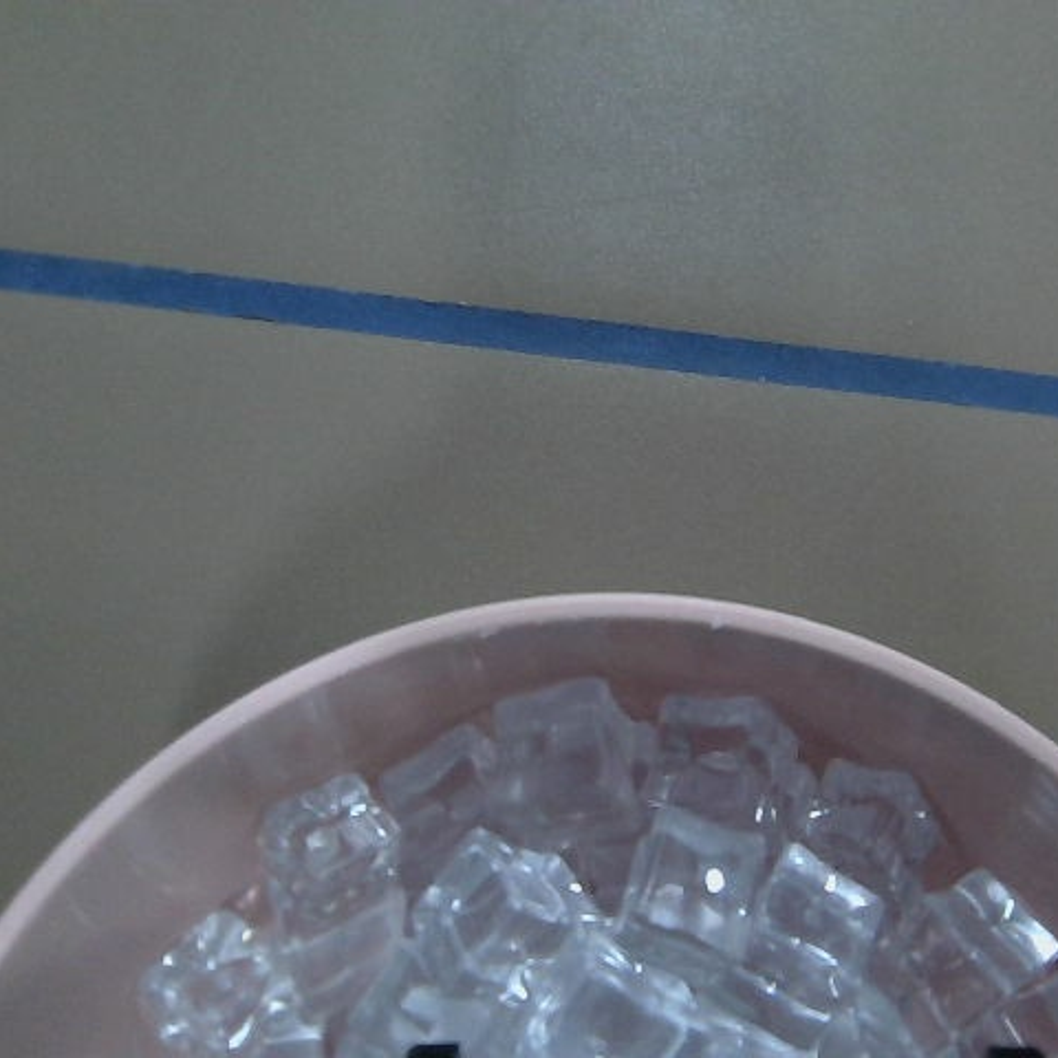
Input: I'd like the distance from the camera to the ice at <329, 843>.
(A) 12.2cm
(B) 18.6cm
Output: (B)
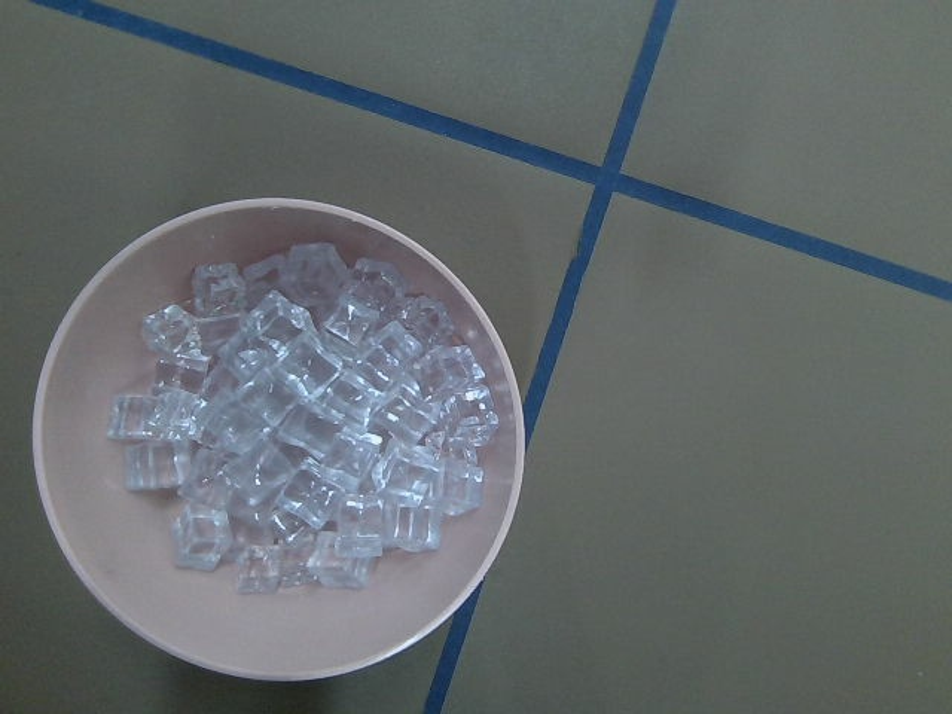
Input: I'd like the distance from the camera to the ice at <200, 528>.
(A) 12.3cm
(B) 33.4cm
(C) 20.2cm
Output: (B)
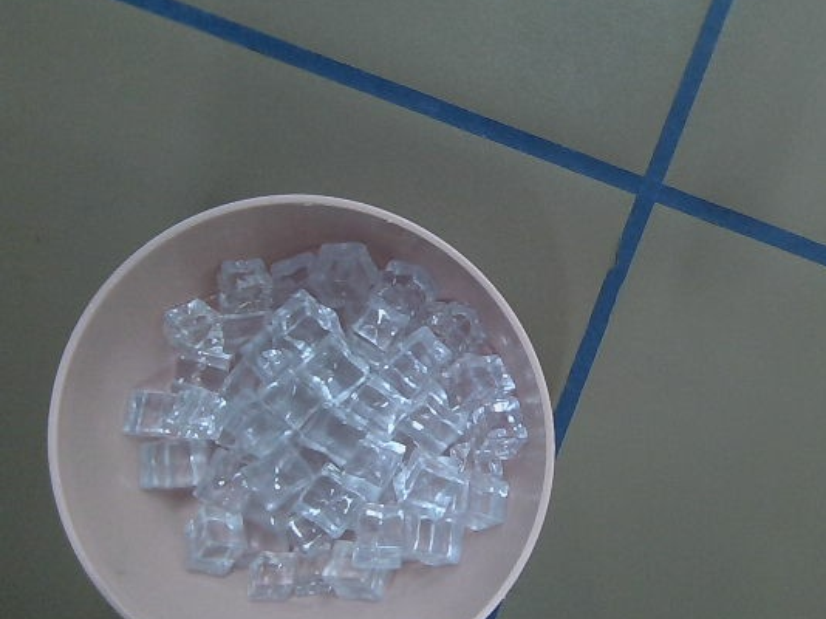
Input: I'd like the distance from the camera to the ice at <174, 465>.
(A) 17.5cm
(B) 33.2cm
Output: (B)
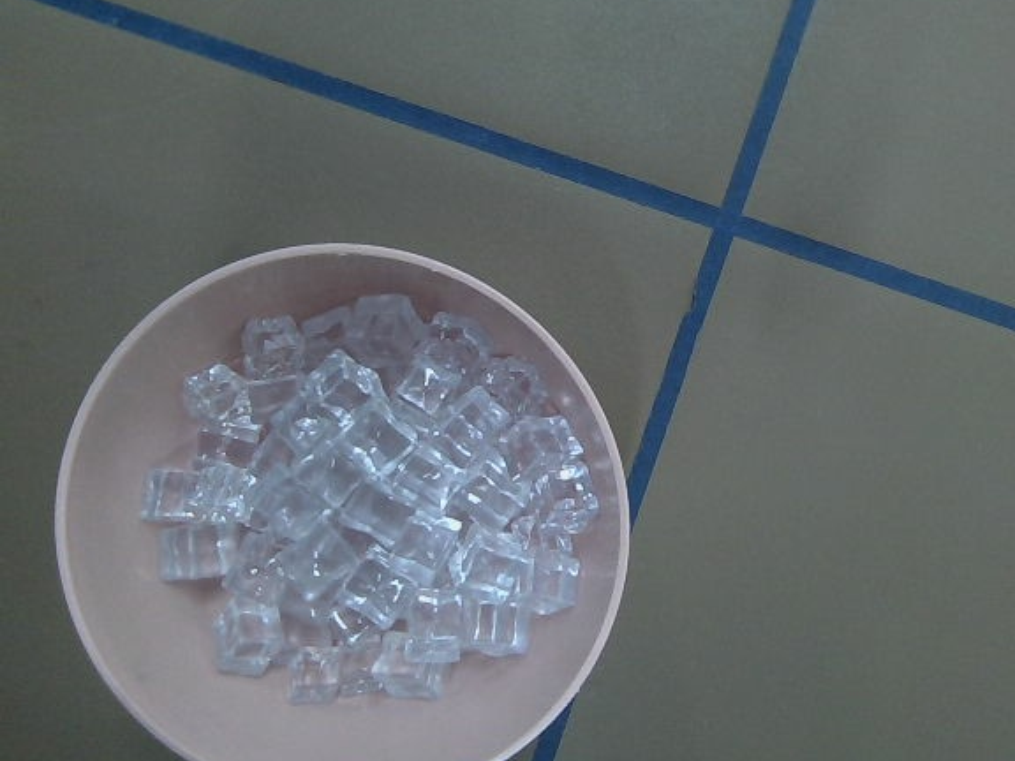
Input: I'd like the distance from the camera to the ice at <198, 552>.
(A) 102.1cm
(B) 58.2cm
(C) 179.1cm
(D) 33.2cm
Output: (D)
